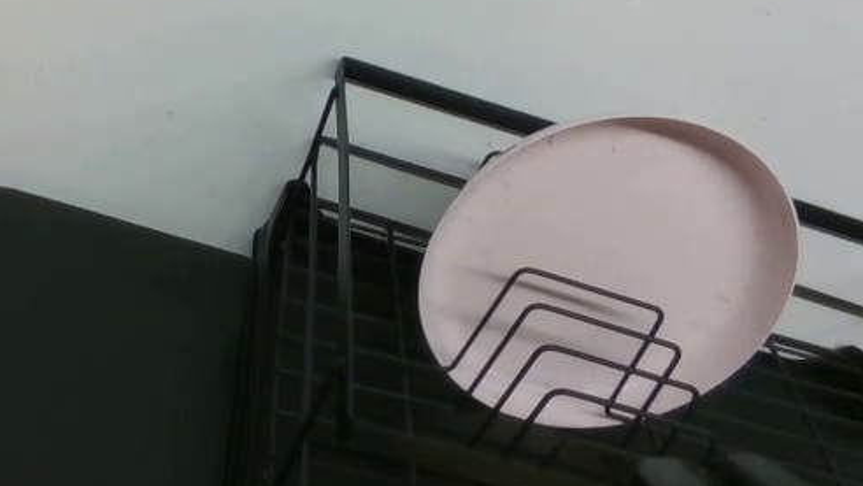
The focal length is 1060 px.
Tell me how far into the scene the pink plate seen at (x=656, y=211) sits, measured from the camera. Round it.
approximately 58 cm

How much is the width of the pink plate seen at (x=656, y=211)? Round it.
approximately 20 cm

